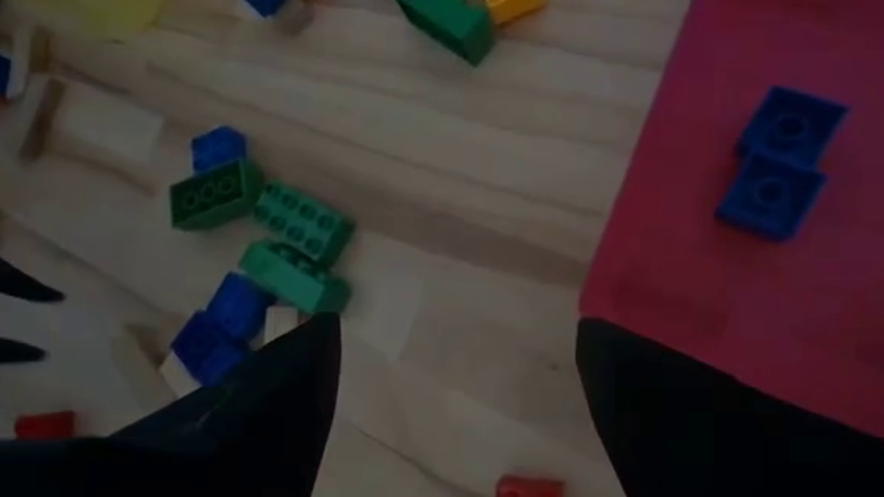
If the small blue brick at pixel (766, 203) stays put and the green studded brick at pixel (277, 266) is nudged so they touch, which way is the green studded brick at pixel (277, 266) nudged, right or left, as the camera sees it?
right
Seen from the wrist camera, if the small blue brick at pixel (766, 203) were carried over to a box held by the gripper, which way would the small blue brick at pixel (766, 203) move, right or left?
left
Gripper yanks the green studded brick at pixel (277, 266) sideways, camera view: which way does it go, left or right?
right
